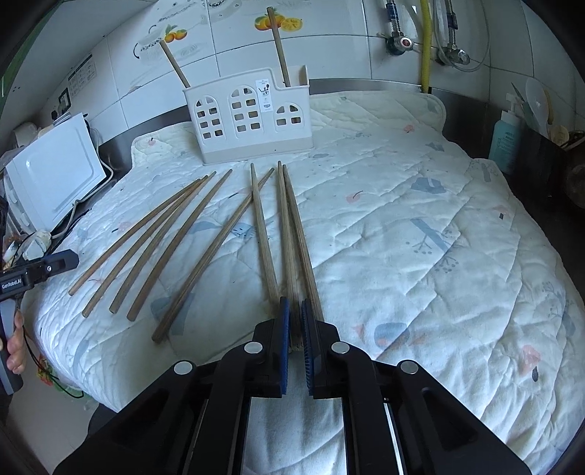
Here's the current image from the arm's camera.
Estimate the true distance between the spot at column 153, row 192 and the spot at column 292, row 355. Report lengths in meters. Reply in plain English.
My estimate is 0.337 meters.
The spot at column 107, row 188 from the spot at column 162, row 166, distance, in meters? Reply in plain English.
That's roughly 0.271 meters.
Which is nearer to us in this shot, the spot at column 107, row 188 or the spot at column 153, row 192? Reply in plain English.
That would be the spot at column 153, row 192.
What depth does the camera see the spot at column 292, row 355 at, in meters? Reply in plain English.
I'd say 0.111 meters.
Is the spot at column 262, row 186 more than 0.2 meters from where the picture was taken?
yep
